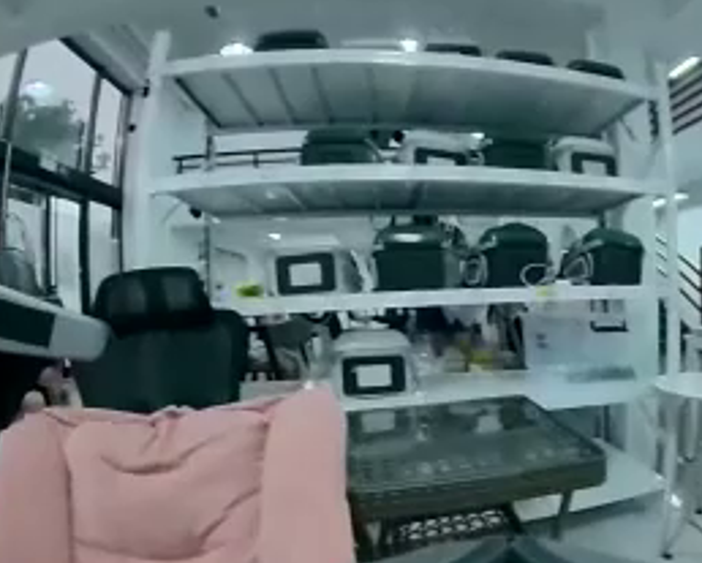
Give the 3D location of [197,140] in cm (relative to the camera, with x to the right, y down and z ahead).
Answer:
(-290.0, -258.2, 792.8)

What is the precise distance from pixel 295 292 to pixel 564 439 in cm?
111.8

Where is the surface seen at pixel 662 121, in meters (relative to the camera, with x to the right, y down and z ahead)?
(1.212, -0.731, 1.337)

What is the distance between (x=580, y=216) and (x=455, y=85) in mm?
959

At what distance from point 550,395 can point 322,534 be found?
121.4 centimetres

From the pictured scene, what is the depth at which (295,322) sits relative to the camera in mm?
2189

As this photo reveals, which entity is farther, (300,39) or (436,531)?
(300,39)

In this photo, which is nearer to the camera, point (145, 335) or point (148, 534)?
point (148, 534)

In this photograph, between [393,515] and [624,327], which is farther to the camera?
[624,327]

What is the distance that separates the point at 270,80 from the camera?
162.9cm

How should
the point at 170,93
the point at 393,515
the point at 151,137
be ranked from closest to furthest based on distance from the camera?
the point at 393,515 → the point at 151,137 → the point at 170,93

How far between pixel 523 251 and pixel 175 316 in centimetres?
123.5

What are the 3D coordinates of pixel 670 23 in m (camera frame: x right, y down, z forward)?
(1.786, -1.732, 1.860)

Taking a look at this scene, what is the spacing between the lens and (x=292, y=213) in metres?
2.06

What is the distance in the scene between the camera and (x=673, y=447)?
1.26 metres

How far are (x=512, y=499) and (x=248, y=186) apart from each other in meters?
1.31

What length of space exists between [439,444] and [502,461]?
19.1 centimetres

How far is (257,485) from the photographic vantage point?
2.125 ft

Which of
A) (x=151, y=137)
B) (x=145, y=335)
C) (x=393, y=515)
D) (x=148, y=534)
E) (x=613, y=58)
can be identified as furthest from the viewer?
(x=613, y=58)

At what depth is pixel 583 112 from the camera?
5.382 feet

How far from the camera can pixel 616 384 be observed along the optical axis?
142.4cm

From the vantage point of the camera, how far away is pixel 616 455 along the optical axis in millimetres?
1632

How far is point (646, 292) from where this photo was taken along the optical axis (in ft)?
4.30
